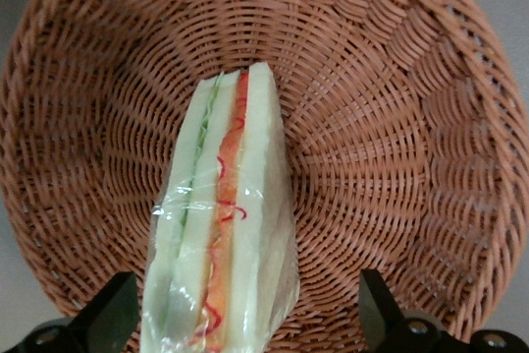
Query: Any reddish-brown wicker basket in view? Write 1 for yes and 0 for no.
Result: 1
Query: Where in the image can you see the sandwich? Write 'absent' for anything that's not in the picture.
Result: column 227, row 234
